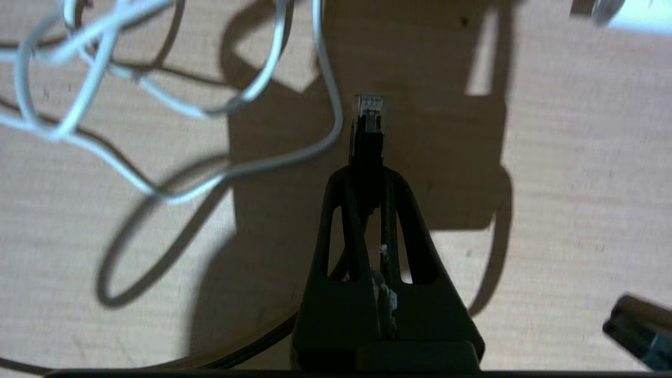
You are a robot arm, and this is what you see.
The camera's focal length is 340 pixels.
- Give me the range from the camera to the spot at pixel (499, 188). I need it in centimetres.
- Estimated at 13.8 cm.
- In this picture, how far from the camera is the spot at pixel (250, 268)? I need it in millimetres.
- Close to 144 mm.
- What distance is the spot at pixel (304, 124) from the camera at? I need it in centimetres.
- Looks like 13.2 cm.
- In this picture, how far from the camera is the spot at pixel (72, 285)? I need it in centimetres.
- About 14.6 cm from the camera.
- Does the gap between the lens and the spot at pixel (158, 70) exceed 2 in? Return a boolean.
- true
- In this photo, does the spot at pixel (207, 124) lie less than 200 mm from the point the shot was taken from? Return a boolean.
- true
